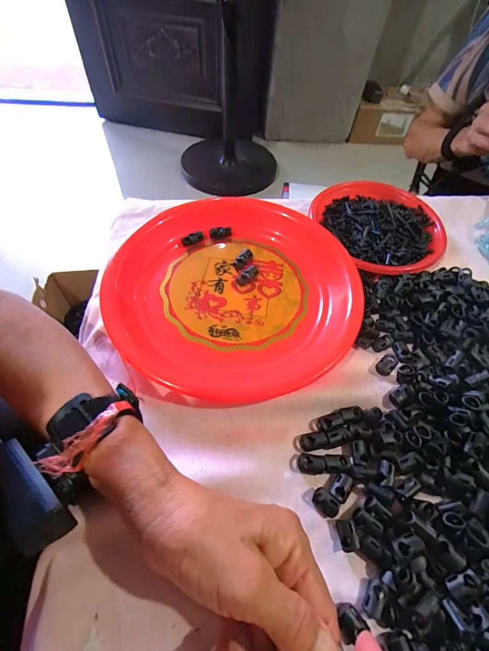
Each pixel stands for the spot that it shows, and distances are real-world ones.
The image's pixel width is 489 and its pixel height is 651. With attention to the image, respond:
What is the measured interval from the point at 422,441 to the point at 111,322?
0.970 ft

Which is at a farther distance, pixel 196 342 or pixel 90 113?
pixel 90 113

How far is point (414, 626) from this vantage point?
7.72 inches

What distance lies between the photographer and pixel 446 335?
302mm

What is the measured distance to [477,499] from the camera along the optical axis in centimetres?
22.9

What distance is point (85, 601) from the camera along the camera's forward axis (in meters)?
0.203

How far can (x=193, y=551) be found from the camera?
0.157 meters

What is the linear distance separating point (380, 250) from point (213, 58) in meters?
1.302

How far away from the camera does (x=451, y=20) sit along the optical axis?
1281 mm

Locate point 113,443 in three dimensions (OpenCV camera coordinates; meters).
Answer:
(-0.082, 0.073, 0.196)

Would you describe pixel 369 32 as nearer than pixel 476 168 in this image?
No

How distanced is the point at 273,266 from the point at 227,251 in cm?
5.7

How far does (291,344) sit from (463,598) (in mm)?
212

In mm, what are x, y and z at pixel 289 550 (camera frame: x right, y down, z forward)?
(25, 127, 177)

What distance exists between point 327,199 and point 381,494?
346 mm

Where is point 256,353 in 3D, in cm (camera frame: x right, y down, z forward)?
(1.2, 2.7, 30.6)

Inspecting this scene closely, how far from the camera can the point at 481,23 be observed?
1.869 feet

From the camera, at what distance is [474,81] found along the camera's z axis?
0.601 m

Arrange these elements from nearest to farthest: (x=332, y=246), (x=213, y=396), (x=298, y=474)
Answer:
1. (x=298, y=474)
2. (x=213, y=396)
3. (x=332, y=246)

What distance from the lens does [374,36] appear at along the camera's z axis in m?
1.179

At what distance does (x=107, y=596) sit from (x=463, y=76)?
3.000 feet

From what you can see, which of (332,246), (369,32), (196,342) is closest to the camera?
(196,342)

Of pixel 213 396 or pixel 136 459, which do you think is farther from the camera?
pixel 213 396
